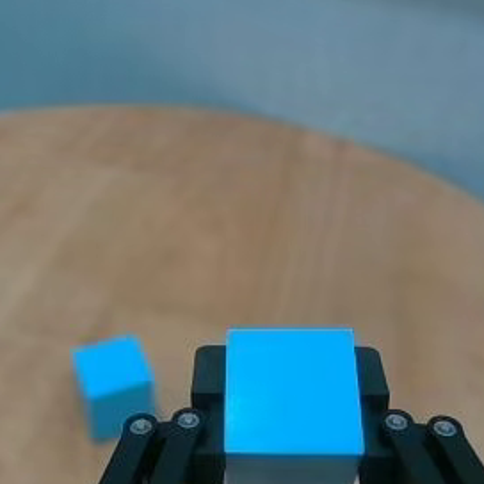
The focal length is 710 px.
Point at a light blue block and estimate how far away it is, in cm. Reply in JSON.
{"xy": [294, 413], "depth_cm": 14.2}
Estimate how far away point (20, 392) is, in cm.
33.7
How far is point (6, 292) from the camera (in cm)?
39.5
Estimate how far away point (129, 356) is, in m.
0.321
